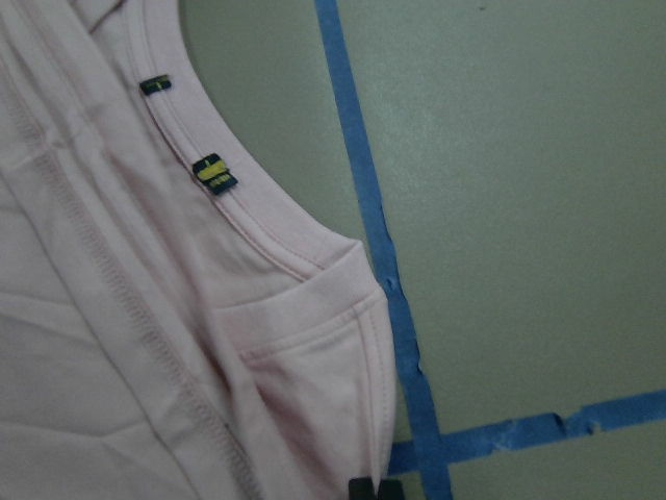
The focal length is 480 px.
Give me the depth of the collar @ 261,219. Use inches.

7.5 inches

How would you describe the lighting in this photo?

The lighting is rather dim, giving the scene a muted look.

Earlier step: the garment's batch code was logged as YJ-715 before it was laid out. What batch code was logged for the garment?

The logged batch code was YJ-715.

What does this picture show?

A pale pink garment with small dark labels lies on a greyish-green surface marked with strips of blue tape.

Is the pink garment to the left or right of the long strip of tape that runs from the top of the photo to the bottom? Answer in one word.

Left

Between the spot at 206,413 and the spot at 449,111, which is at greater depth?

The spot at 449,111

